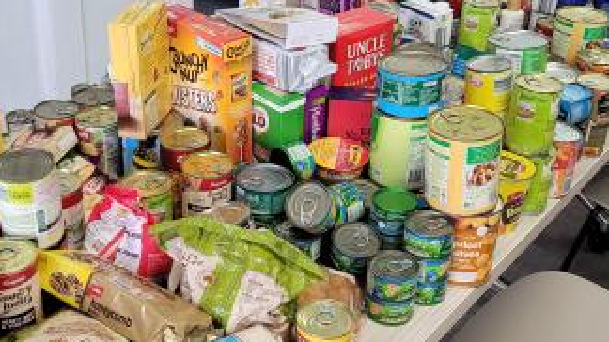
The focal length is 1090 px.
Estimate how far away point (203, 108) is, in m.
1.52
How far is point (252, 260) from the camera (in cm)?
124.2
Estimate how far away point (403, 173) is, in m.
1.49
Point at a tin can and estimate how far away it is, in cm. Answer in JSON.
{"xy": [463, 160], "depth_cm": 134.6}
